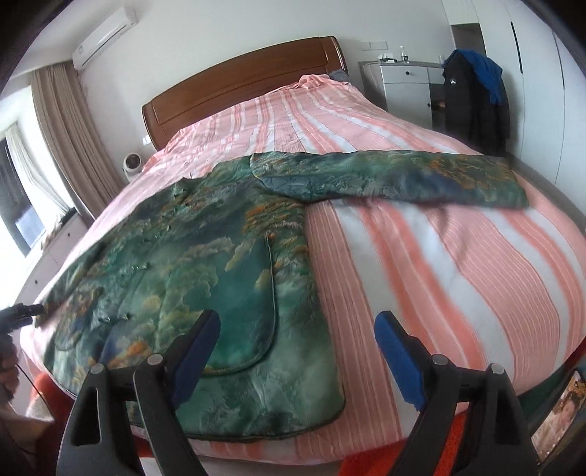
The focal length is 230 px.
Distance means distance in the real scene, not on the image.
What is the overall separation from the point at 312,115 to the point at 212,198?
0.856 meters

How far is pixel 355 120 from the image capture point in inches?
25.80

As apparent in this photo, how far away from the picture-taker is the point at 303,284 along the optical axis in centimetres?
17.7

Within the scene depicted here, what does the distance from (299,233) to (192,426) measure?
207 millimetres

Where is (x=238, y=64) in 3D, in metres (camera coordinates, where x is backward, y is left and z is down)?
(-1.432, 0.495, -1.663)

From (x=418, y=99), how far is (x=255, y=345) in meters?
2.141

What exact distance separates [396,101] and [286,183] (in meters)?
1.784

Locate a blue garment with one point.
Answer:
(488,74)

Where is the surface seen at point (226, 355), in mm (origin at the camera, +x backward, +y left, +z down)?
(-152, 51, 79)

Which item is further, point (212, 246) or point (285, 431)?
point (212, 246)

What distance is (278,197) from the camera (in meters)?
0.317

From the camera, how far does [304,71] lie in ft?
4.907

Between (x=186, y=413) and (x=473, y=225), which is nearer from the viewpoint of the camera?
(x=186, y=413)

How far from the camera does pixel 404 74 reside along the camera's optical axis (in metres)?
1.238

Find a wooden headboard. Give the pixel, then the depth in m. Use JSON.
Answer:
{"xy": [234, 84], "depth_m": 1.526}

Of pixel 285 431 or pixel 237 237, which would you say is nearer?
pixel 285 431

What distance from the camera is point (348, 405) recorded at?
0.126 meters

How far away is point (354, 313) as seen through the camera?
0.591 ft

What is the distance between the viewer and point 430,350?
0.133 meters

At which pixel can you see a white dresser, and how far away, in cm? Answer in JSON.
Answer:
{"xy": [403, 84], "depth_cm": 130.2}
